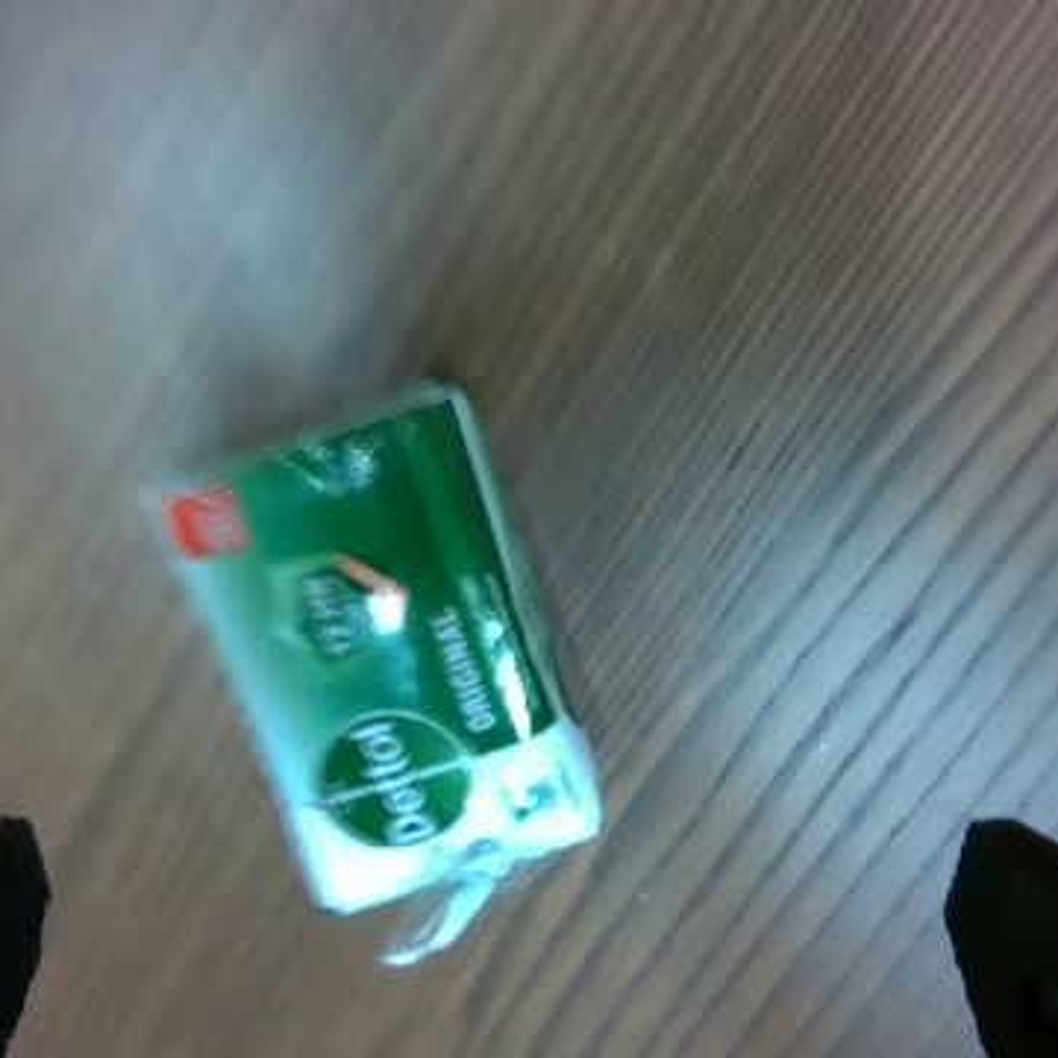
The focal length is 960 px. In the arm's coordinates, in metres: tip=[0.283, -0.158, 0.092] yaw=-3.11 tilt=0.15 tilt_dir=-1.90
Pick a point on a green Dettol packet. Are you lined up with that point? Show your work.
Green Dettol packet: pixel (345, 539)
Where the gripper would land: (461, 601)
Error right in the picture ≈ -0.021 m
Error up in the picture ≈ 0.011 m
Picture right, in the arm's axes = (cos(yaw), sin(yaw)) = (cos(-3.11), sin(-3.11)) = (-1.000, -0.032)
Picture up, in the arm's axes = (-sin(yaw), cos(yaw)) = (0.032, -1.000)
Move = error right × picture right + error up × picture up = -0.021 × (-1.000, -0.032) + 0.011 × (0.032, -1.000) = (0.021, -0.010) m
New position = tip + move = (0.283, -0.158) + (0.021, -0.010) = (0.304, -0.168) m
Distance to move = √(0.021² + (-0.010)²) = 0.023 m
Lined up (within 0.02 m)? 0.023 ≥ 0.02, so no
